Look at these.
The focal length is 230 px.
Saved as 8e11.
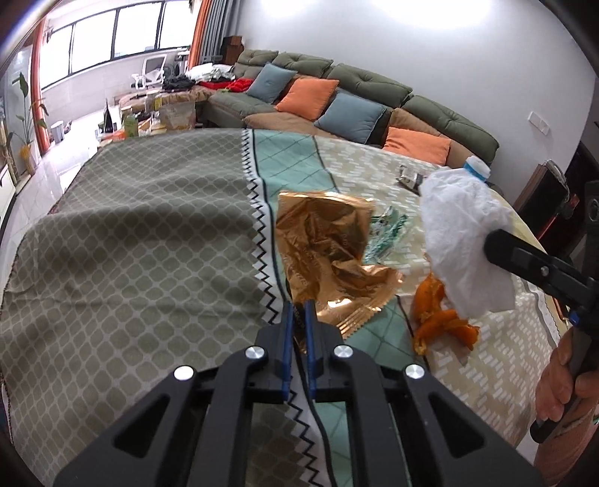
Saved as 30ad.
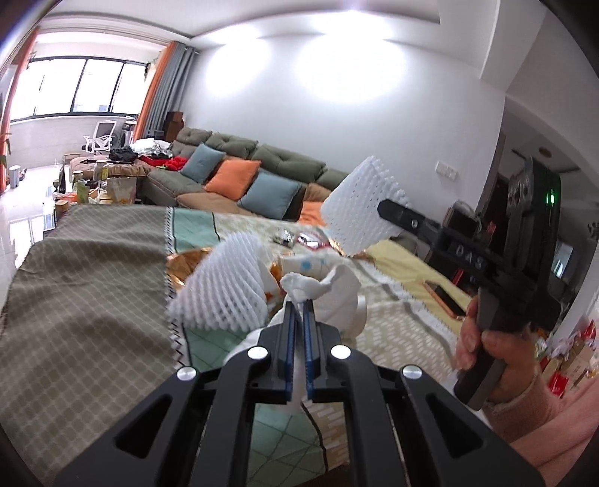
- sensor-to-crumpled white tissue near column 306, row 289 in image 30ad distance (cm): 12
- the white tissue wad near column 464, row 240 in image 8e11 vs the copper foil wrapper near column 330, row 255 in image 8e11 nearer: white tissue wad
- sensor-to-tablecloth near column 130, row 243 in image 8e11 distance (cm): 13
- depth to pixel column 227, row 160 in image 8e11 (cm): 22
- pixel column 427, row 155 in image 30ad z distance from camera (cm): 150
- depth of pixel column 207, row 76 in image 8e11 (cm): 188
